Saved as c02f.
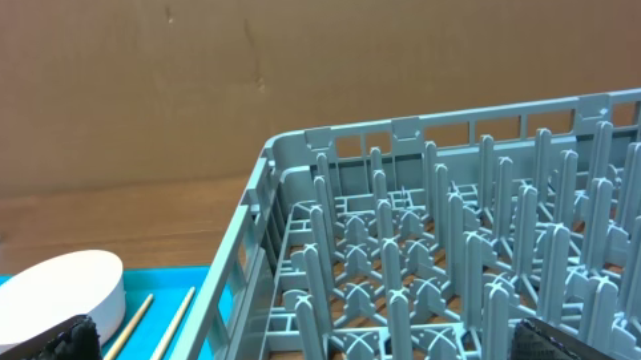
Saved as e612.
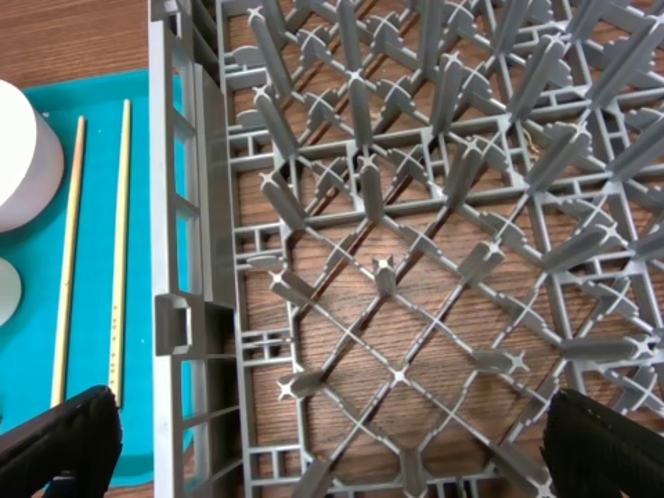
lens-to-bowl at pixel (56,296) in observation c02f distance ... 359 mm
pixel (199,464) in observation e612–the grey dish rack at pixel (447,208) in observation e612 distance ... 213 mm
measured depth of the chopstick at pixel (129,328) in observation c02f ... 368 mm
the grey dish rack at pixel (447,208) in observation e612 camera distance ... 300 mm
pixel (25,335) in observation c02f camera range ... 318 mm
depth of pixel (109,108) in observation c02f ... 627 mm
